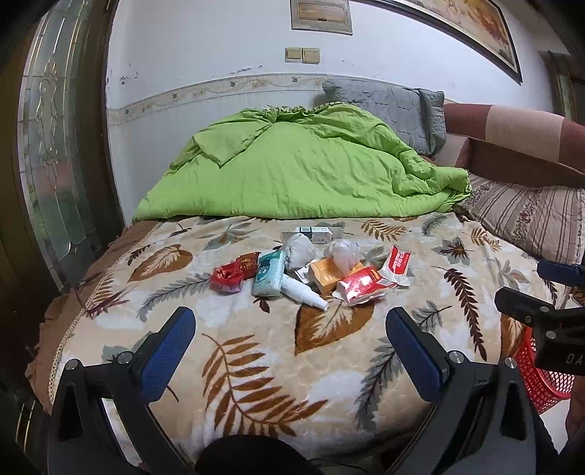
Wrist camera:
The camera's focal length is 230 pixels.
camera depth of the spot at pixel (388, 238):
556 millimetres
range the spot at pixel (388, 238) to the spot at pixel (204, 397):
538 millimetres
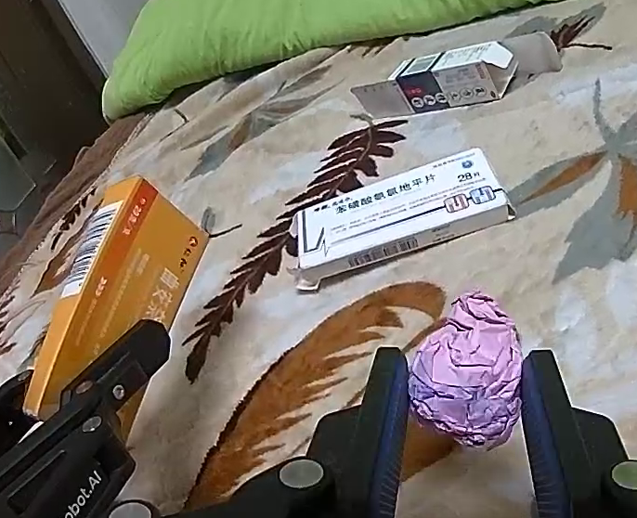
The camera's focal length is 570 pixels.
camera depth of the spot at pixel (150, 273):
225 millimetres
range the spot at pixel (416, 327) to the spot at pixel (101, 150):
641 millimetres
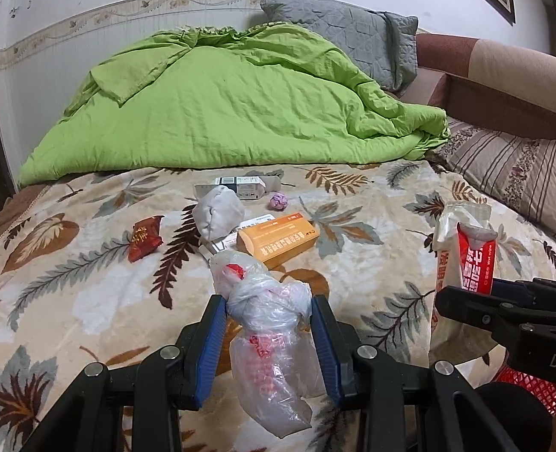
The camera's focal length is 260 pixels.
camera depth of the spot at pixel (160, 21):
666 millimetres
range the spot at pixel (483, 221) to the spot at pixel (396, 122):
661 millimetres
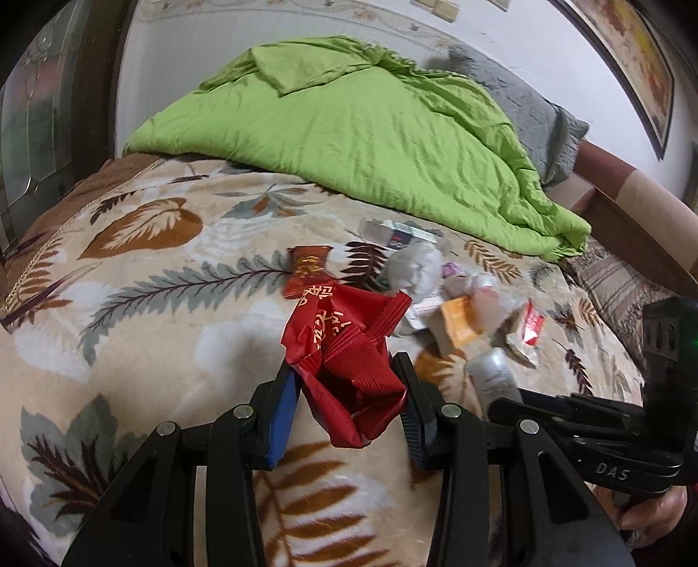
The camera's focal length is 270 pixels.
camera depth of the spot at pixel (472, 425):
69 millimetres
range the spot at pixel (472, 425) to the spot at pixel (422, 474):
118 millimetres
